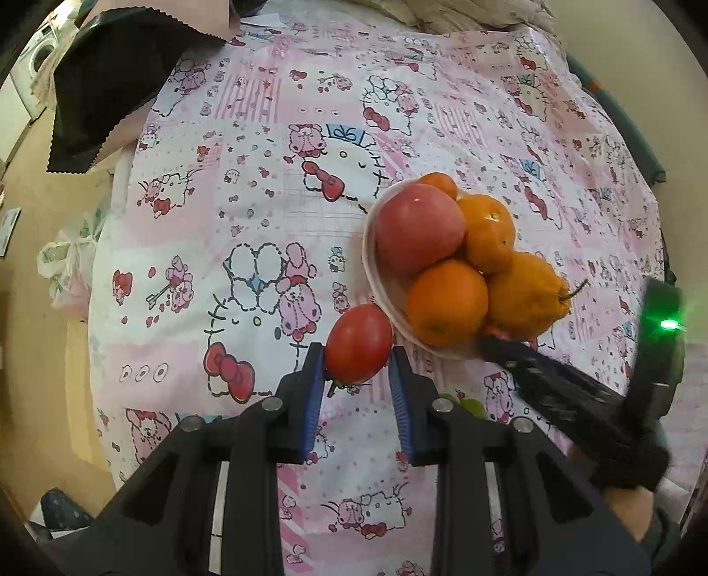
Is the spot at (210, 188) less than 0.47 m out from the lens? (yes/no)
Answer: yes
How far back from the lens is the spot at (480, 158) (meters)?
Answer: about 0.355 m
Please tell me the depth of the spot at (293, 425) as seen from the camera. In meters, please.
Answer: about 0.069 m
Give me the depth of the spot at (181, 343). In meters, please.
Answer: about 0.182 m
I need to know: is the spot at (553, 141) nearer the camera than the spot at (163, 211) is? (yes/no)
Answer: no
